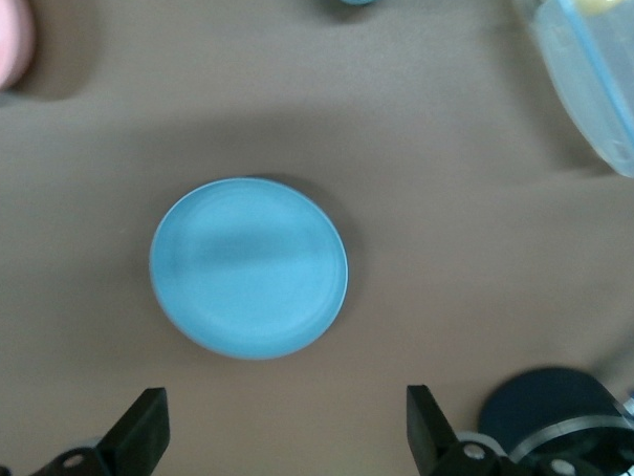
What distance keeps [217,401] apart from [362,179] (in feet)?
1.048

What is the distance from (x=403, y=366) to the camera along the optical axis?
467mm

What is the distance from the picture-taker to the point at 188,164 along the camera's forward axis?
0.394 metres

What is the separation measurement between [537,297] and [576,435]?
146 mm

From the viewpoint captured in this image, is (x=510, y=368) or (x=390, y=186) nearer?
(x=390, y=186)

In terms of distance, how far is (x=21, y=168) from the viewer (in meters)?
0.398

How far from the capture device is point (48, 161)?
0.396 m

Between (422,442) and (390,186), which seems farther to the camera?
(390,186)

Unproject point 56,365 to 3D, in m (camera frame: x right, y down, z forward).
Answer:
(-0.312, 0.152, 0.478)

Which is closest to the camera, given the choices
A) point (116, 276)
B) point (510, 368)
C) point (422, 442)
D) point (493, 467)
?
point (493, 467)

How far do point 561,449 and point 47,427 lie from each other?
0.613 metres

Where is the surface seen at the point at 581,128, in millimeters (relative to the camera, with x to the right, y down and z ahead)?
(215, -89, 329)

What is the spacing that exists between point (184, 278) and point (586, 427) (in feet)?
1.432

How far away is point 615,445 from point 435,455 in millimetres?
456

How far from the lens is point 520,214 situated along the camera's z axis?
1.320 ft

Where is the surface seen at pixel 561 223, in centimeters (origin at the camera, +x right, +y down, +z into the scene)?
(24.5, -1.4, 40.5)

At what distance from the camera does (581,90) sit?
0.303 m

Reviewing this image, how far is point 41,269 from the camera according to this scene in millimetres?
436

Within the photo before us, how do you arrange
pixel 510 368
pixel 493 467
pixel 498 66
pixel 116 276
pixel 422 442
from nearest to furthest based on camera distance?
pixel 493 467 < pixel 422 442 < pixel 498 66 < pixel 116 276 < pixel 510 368

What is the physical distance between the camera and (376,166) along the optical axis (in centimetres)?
39.0

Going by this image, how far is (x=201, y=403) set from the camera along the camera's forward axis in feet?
1.616

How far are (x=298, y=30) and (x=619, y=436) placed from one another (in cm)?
51.5

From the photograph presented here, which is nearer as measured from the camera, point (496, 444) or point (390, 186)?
point (390, 186)
